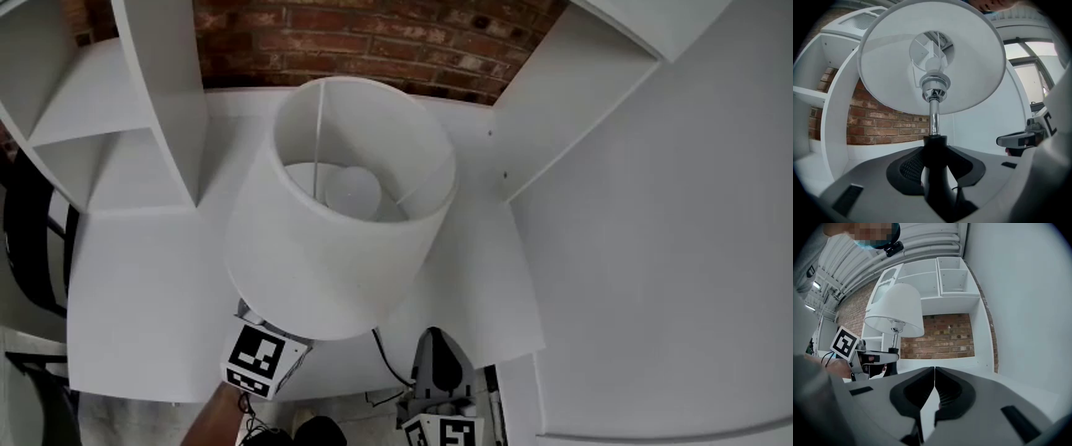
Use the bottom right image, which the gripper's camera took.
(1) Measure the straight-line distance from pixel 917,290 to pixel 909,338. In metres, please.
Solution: 0.553 metres.
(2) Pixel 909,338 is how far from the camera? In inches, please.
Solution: 28.7 inches.
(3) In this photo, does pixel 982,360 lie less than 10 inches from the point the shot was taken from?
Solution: No.
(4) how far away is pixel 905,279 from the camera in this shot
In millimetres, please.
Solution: 562 millimetres.
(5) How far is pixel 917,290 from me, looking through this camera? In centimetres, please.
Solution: 71.8 centimetres.
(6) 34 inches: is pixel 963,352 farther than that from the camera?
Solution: No.
